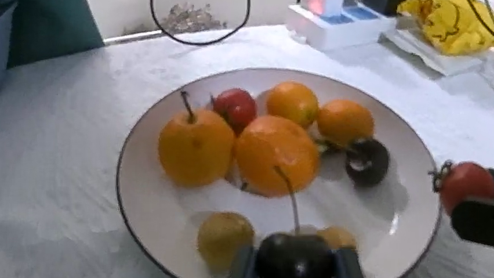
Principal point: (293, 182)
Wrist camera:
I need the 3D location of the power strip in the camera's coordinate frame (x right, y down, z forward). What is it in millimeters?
(44, -144, 334)
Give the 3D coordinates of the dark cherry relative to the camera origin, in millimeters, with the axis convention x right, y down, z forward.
(1, 31, 106)
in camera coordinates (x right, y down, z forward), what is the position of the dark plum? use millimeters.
(41, -3, 196)
